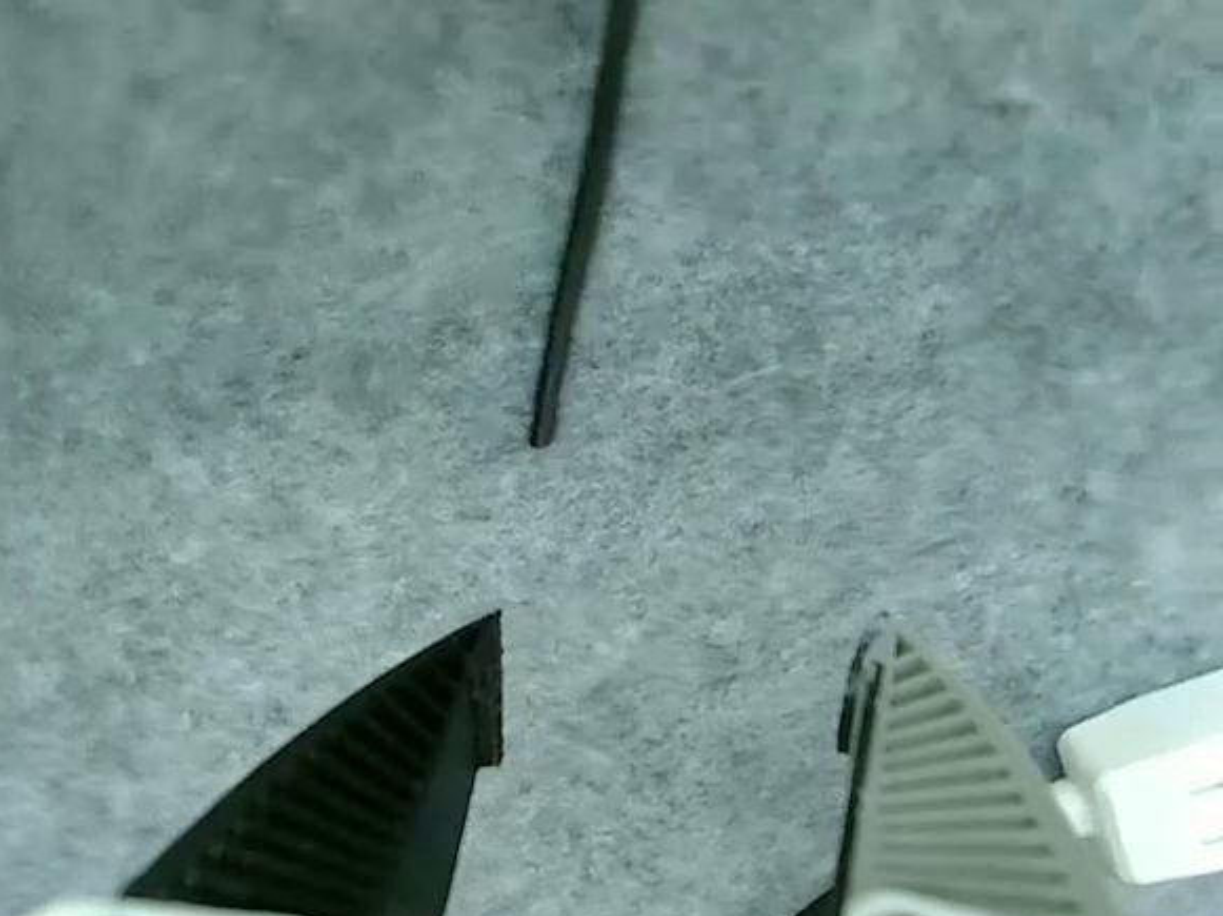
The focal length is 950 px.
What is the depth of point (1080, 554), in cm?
16.8
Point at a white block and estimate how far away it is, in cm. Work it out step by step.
Position in the image: (1148, 780)
Opposite edges: (1137, 698), (1137, 883)
Apparent span = 883 - 698 = 185 px
True span: about 3.4 cm
Distance = focal length * true span / apparent span = 950 * 3.4 / 185 = 17.5 cm
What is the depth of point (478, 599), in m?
0.172
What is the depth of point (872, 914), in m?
0.077
